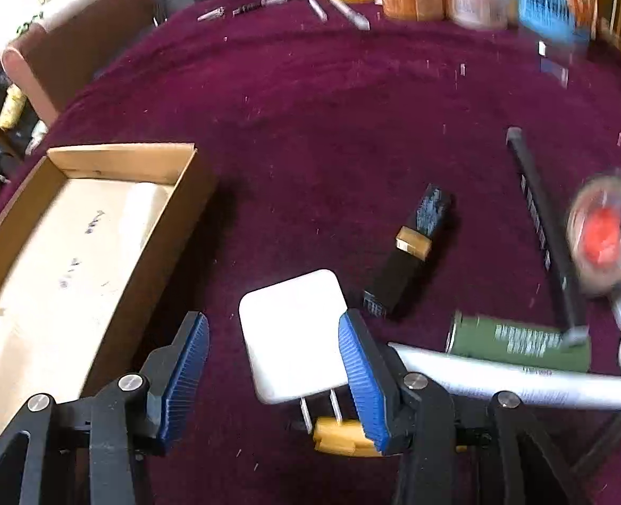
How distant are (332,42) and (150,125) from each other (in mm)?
209

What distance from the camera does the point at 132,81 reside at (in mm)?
345

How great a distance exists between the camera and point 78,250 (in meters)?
0.202

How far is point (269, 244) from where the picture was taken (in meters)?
0.182

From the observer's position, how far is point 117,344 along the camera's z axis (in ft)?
0.449

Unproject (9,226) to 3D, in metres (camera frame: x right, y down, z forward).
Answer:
(-0.278, -0.020, 0.209)

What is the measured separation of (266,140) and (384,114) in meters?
0.090

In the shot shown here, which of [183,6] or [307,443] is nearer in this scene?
[307,443]

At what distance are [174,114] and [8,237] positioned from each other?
0.205m

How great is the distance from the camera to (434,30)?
0.936ft

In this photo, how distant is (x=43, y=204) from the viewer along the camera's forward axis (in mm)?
240

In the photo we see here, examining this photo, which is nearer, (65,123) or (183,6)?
(65,123)

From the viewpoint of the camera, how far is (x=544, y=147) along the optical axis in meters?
0.185

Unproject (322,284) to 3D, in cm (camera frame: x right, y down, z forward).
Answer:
(0.5, 1.3, 13.5)

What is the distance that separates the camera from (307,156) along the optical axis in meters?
0.213

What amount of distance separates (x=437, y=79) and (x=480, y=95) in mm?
40

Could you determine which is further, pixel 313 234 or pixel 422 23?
pixel 422 23

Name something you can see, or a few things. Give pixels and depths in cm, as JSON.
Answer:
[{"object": "white adapter", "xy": [293, 332], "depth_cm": 12.7}, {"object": "black lighter", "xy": [410, 251], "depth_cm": 15.0}, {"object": "maroon table", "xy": [315, 109], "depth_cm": 23.9}]
